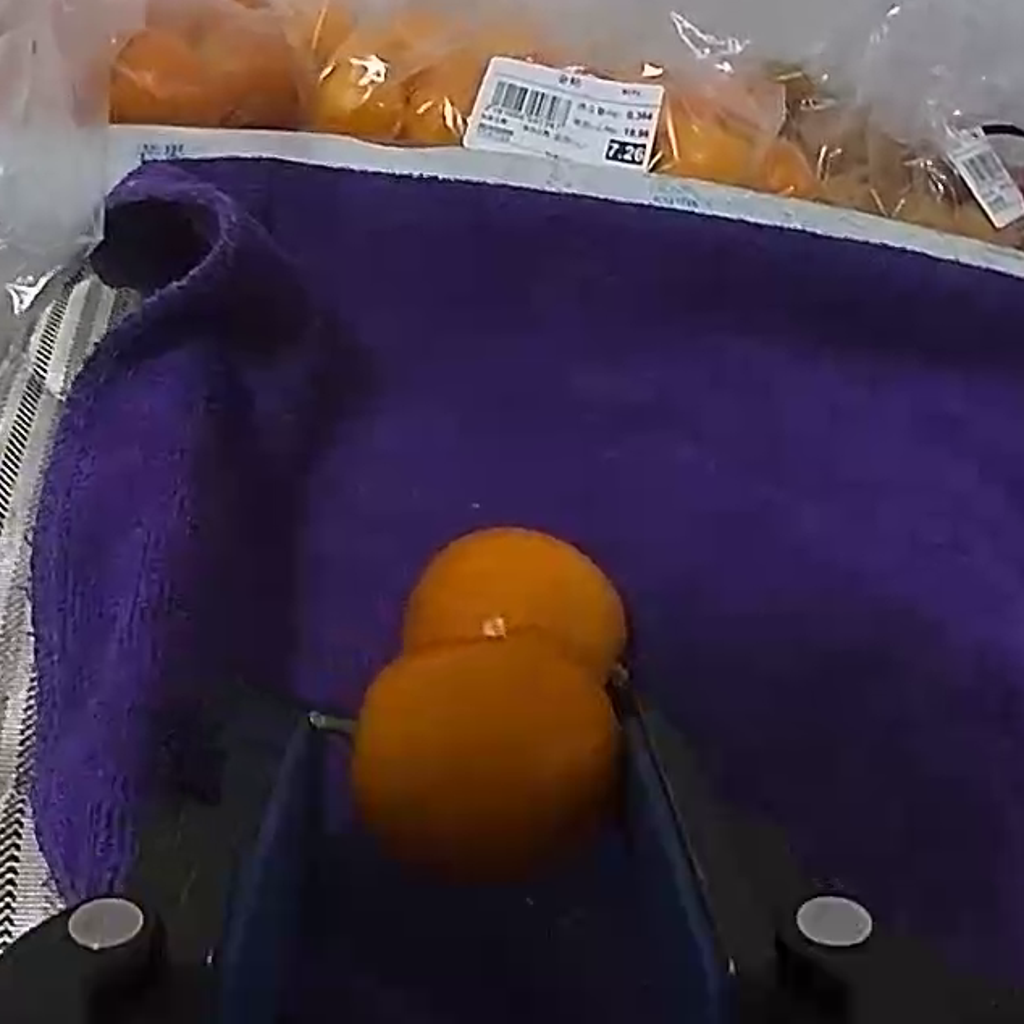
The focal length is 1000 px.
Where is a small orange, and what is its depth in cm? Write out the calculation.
Position in the image: (495, 582)
Edge pixels: (416, 582), (624, 612)
Apparent span = sqrt((624 - 416)^2 + (612 - 582)^2) = 210 px
True span ≈ 3.2 cm
Depth = focal length * true span / apparent span = 1000 * 3.2 / 210 = 15.2 cm
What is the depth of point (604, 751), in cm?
11.2
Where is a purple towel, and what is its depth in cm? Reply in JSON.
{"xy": [926, 530], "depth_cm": 21.3}
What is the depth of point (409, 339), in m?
0.221
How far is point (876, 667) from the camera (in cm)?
18.1
